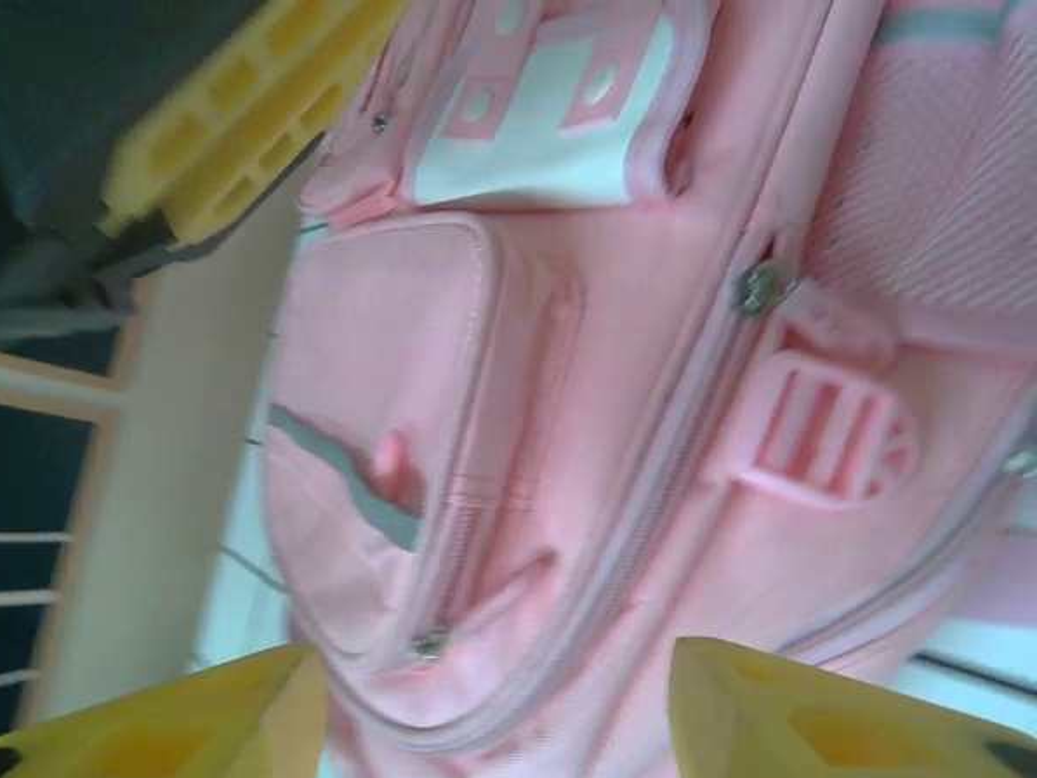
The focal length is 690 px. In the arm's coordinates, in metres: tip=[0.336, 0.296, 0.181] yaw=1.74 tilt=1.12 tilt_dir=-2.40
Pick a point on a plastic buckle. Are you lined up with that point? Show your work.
Plastic buckle: at (820, 424)
Spot straight below the gripper: (935, 687)
Error right in the image: about 0.015 m (as if seen from straight overhead; perspective puts the point's pixel left of the landing spot)
Error up in the image: about 0.055 m
Image right, in the arm's axes = (cos(yaw), sin(yaw)) = (cos(1.74), sin(1.74)) = (-0.168, 0.986)
Image up, in the arm's axes = (-sin(yaw), cos(yaw)) = (-0.986, -0.168)
Move = error right * image right + error up * image up = 0.015 * (-0.168, 0.986) + 0.055 * (-0.986, -0.168) = (-0.057, 0.006) m
Target = tip + move = (0.336, 0.296) + (-0.057, 0.006) = (0.279, 0.302) m
Length of the move = sqrt((-0.057)^2 + 0.006^2) = 0.057 m
Lined up (within 0.02 m)? 0.057 >= 0.02, so no
